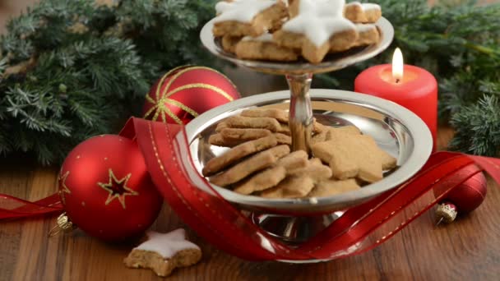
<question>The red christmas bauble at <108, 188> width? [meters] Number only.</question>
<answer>0.079</answer>
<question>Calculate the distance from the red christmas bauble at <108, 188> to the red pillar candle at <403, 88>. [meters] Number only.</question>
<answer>0.259</answer>
